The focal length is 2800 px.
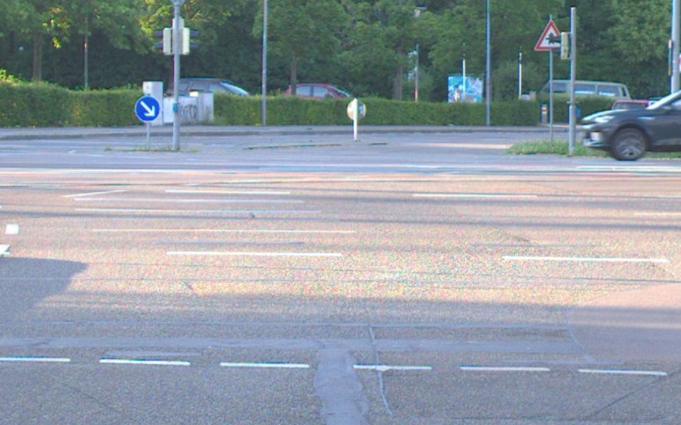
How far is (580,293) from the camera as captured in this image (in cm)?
2188

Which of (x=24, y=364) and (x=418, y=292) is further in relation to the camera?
(x=418, y=292)

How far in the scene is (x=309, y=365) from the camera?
52.9ft

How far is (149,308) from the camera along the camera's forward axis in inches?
760

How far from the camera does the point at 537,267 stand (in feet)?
80.0

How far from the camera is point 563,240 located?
90.5 ft

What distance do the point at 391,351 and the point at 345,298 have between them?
3.90m

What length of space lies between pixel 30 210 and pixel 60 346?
14124 millimetres

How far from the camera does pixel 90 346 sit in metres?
16.7

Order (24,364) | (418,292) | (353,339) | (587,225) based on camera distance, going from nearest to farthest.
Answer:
1. (24,364)
2. (353,339)
3. (418,292)
4. (587,225)

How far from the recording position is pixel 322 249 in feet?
84.3

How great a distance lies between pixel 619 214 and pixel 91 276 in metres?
10.2

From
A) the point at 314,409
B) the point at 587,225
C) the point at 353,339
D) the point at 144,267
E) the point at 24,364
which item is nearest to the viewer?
the point at 314,409

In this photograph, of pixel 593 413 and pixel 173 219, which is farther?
pixel 173 219

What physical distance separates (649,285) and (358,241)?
4.45 m

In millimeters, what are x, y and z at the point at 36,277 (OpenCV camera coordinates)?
(-2405, 511, 22197)

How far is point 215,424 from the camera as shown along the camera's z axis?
13.5m

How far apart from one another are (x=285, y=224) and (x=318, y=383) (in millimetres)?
13640

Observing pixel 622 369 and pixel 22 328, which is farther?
pixel 22 328

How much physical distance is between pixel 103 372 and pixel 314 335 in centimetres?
257

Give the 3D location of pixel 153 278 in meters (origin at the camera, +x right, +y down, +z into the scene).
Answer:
(-1.49, 0.52, 22.39)

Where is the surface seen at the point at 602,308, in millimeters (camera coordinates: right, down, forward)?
(1922, 702, 20534)

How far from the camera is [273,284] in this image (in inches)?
863
